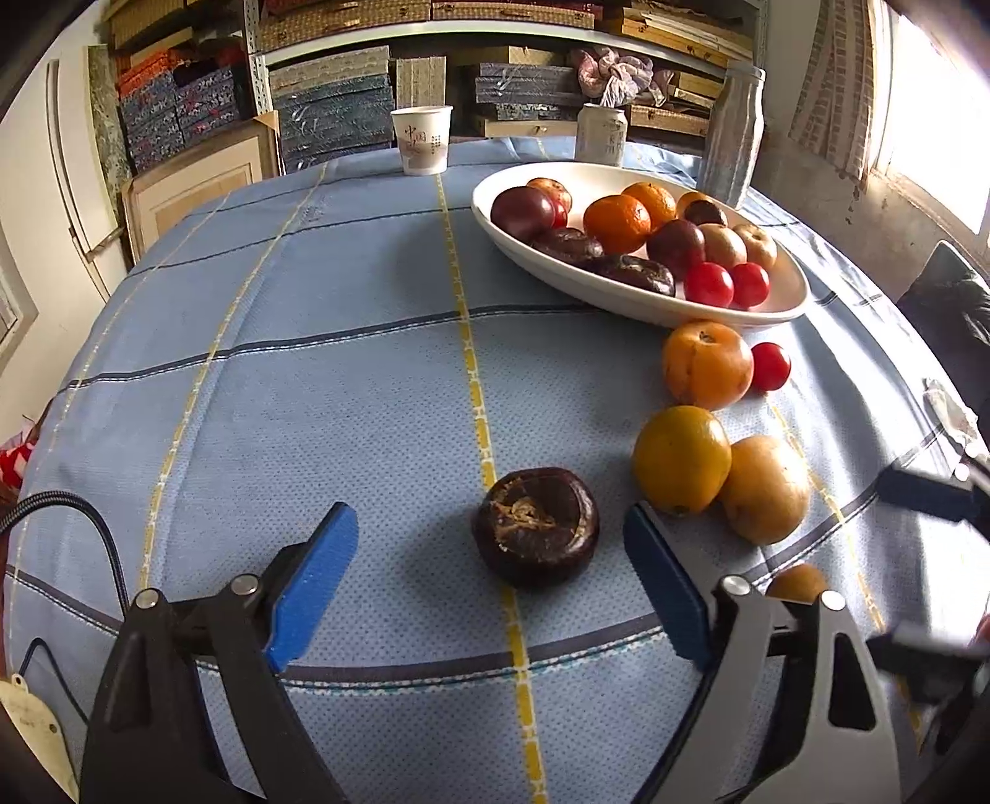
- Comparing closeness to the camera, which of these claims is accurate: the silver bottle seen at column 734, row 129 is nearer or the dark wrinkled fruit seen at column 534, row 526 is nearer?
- the dark wrinkled fruit is nearer
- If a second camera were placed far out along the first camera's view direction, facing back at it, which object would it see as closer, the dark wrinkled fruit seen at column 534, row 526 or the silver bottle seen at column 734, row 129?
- the silver bottle
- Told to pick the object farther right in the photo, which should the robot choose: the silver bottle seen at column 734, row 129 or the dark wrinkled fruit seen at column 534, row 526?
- the silver bottle
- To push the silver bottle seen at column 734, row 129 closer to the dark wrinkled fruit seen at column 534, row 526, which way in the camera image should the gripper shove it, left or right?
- left
